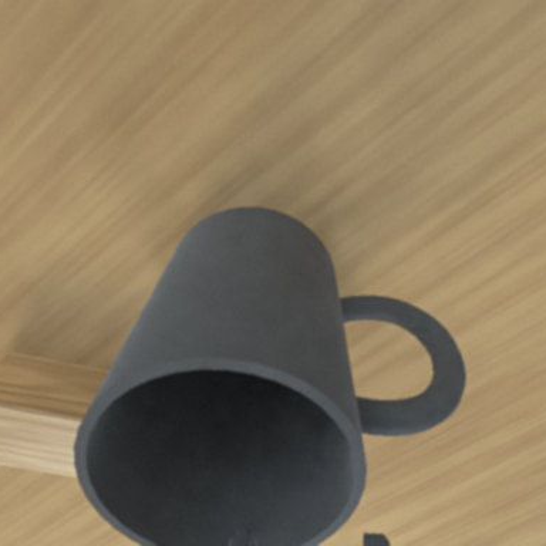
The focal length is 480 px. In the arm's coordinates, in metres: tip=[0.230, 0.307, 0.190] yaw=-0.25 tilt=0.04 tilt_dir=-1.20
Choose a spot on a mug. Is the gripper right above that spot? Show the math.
Mug: at (248, 427)
Where the gripper would land: (302, 301)
Gap right in the image ≈ -0.021 m
Gap up in the image ≈ -0.028 m
Image right, in the arm's axes = (cos(yaw), sin(yaw)) = (cos(-0.25), sin(-0.25)) = (0.969, -0.247)
Image up, in the arm's axes = (-sin(yaw), cos(yaw)) = (0.247, 0.969)
Move = gap right · image right + gap up · image up = -0.021 · (0.969, -0.247) + (-0.028) · (0.247, 0.969) = (-0.027, -0.022) m
New position = tip + move = (0.230, 0.307) + (-0.027, -0.022) = (0.203, 0.285) m
Distance to move = √((-0.027)² + (-0.022)²) = 0.035 m
Lined up (within 0.02 m)? 0.035 ≥ 0.02, so no
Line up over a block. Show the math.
Block: at (31, 413)
Where the gripper would land: (302, 301)
Gap right in the image ≈ -0.114 m
Gap up in the image ≈ -0.035 m
Image right, in the arm's axes = (cos(yaw), sin(yaw)) = (cos(-0.25), sin(-0.25)) = (0.969, -0.247)
Image up, in the arm's axes = (-sin(yaw), cos(yaw)) = (0.247, 0.969)
Move = gap right · image right + gap up · image up = -0.114 · (0.969, -0.247) + (-0.035) · (0.247, 0.969) = (-0.119, -0.006) m
New position = tip + move = (0.230, 0.307) + (-0.119, -0.006) = (0.111, 0.301) m
Distance to move = √((-0.119)² + (-0.006)²) = 0.119 m
Lined up to begin with (within 0.02 m)? 0.119 ≥ 0.02, so no
